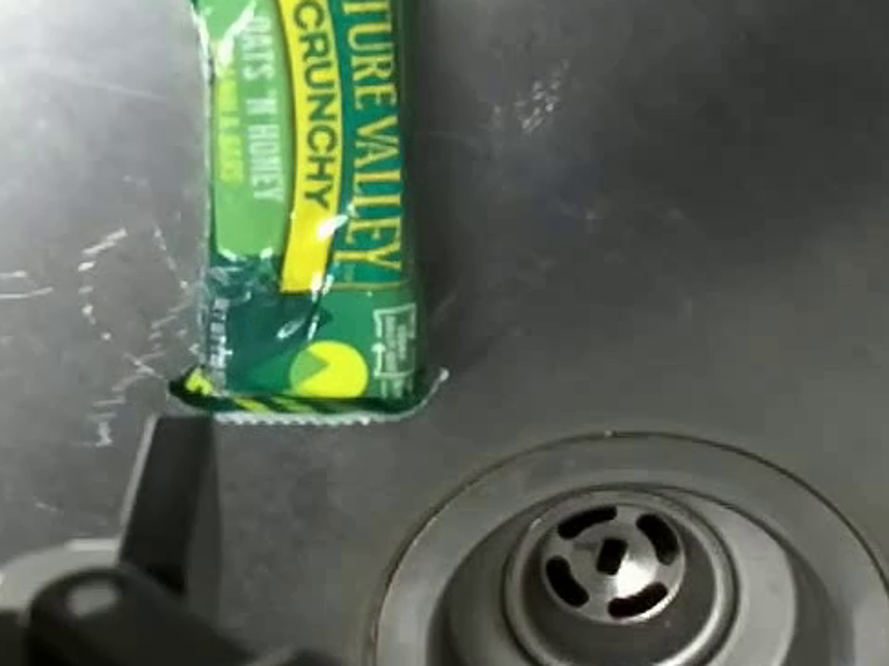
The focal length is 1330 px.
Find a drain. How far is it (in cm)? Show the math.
Pixel: (641, 601)
Edges: (381, 602), (886, 580)
Span in the image = sqrt((886 - 381)**2 + (602 - 580)**2) = 505 px
Actual span ~ 10.8 cm
Depth = focal length * actual span / span in the image = 1330 * 10.8 / 505 = 28.4 cm
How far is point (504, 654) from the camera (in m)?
0.32
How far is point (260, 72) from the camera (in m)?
0.24
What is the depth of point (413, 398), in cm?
25.1
